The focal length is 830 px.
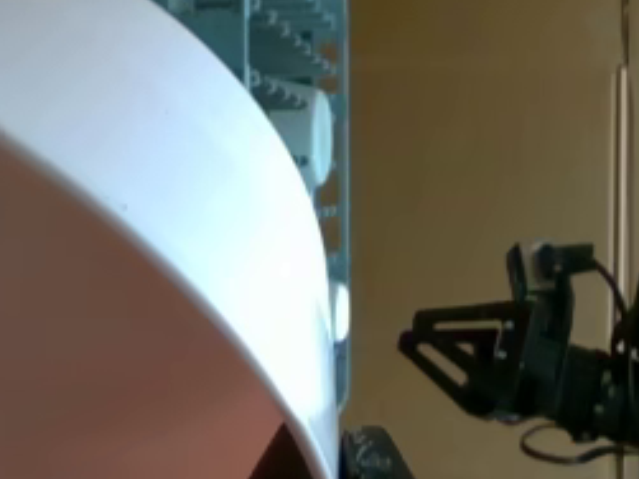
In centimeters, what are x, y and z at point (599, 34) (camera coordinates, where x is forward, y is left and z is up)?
(102.5, -35.6, 26.1)

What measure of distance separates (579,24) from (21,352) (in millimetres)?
1008

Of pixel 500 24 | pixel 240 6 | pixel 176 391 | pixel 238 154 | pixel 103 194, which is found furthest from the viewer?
pixel 500 24

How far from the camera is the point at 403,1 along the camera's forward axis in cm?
107.5

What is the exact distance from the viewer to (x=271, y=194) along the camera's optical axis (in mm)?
95

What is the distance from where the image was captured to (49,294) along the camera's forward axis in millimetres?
140

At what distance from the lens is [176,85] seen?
0.297 ft

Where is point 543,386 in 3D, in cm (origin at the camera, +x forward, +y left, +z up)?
(55.0, -14.7, -9.5)

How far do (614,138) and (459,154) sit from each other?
19.4cm

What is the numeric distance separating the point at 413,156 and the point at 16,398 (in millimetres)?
951

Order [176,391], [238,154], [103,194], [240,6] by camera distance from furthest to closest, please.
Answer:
[240,6] > [176,391] > [238,154] > [103,194]

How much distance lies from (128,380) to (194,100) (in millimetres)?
65

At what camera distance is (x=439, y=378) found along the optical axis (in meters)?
0.626

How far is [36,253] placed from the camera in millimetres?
135

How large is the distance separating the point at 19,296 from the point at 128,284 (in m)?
0.021

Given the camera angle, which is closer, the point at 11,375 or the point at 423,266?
the point at 11,375

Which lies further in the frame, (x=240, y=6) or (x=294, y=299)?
(x=240, y=6)

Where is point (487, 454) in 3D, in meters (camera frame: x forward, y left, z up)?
(1.058, -0.210, -0.267)

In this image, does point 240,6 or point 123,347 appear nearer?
point 123,347

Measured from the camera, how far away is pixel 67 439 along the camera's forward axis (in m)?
0.145

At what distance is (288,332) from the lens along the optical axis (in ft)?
0.273

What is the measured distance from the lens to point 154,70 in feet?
0.293

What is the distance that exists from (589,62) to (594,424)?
59.8 cm
